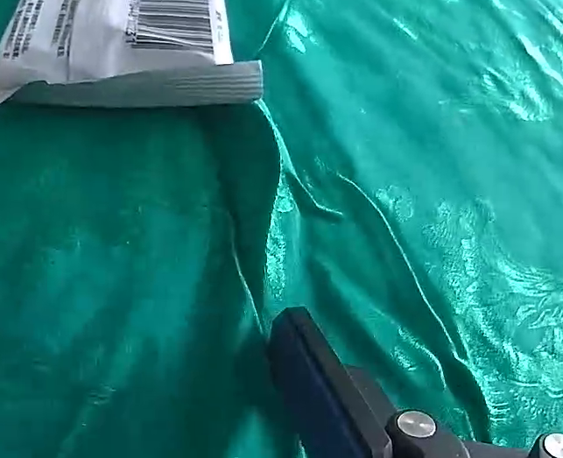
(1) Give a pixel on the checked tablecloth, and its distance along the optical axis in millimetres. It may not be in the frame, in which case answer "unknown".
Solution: unknown
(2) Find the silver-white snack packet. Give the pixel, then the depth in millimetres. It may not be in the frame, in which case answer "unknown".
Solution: (x=131, y=14), 150 mm
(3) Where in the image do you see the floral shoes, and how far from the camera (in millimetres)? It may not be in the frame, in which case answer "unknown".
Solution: unknown
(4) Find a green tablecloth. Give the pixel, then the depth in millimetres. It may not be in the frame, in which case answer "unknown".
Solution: (x=118, y=259), 129 mm
